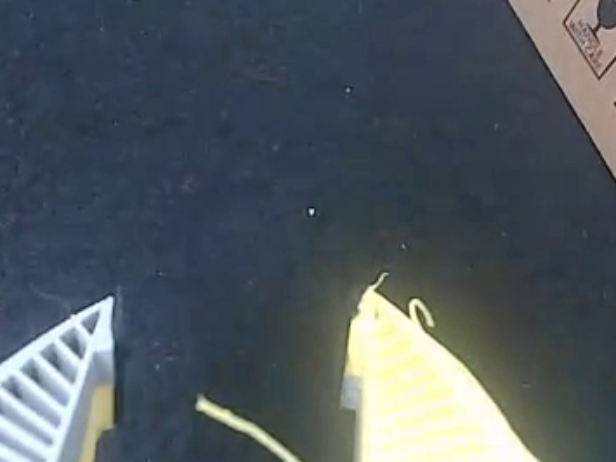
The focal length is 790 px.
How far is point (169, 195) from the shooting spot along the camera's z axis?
0.23 m

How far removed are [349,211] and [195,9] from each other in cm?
9.1

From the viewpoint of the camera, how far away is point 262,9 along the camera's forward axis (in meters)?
0.27

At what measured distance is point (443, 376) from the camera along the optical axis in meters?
0.12

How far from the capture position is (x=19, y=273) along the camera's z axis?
0.677 ft

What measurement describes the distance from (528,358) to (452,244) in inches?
1.46

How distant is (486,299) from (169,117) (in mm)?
107

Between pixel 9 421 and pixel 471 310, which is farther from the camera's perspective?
pixel 471 310

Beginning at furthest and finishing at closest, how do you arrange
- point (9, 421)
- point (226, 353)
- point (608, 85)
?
1. point (608, 85)
2. point (226, 353)
3. point (9, 421)

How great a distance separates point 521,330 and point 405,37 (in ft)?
0.35

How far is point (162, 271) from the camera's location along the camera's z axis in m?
0.21

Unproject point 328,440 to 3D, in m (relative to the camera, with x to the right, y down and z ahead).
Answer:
(0.005, 0.052, 0.199)

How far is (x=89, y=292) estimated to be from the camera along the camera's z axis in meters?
0.21

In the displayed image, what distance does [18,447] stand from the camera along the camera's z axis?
0.300 feet

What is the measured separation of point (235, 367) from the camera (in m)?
0.20

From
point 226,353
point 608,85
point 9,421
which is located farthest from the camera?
point 608,85

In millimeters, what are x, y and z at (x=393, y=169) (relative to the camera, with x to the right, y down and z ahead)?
(25, -19, 242)

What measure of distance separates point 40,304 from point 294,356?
0.07 metres

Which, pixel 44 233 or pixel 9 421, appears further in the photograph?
pixel 44 233

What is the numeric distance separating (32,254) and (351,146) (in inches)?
3.96

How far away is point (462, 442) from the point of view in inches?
4.03

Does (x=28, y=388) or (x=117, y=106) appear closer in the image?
(x=28, y=388)

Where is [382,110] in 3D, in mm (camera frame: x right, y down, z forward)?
(23, -38, 253)
